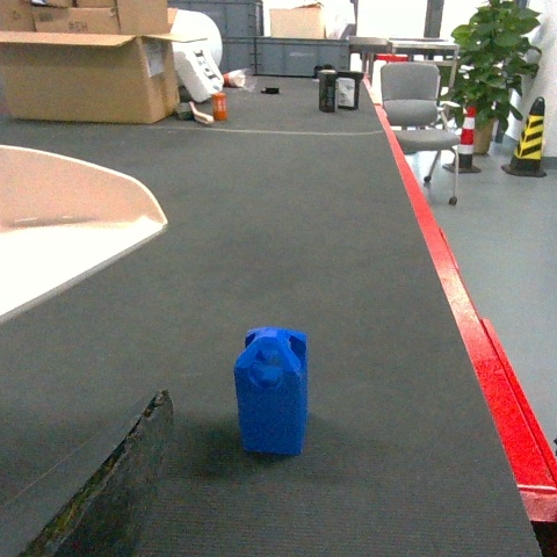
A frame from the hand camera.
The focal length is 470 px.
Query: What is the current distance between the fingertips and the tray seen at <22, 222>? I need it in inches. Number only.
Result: 14.2
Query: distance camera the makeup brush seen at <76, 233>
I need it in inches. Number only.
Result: no makeup brush visible
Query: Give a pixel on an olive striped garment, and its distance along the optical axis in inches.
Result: olive striped garment not found
